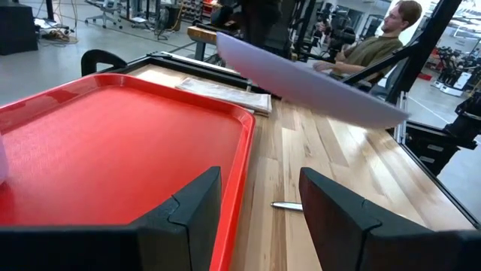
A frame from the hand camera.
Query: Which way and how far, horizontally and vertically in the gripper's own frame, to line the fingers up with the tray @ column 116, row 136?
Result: Shift 20.8 cm to the left and 7.2 cm down.
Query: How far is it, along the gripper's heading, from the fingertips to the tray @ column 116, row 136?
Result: 25.9 cm in the pointing direction.
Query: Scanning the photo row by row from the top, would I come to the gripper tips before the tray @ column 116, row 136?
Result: No.
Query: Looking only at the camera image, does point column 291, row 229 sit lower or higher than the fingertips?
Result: Point column 291, row 229 is lower in the camera image.
